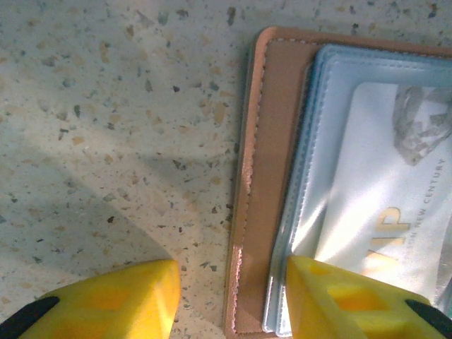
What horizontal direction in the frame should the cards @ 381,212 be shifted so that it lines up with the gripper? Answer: left
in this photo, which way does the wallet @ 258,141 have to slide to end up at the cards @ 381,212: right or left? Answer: right
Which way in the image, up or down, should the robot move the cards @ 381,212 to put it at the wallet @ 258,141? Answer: up
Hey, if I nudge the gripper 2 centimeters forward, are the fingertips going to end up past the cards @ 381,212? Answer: yes
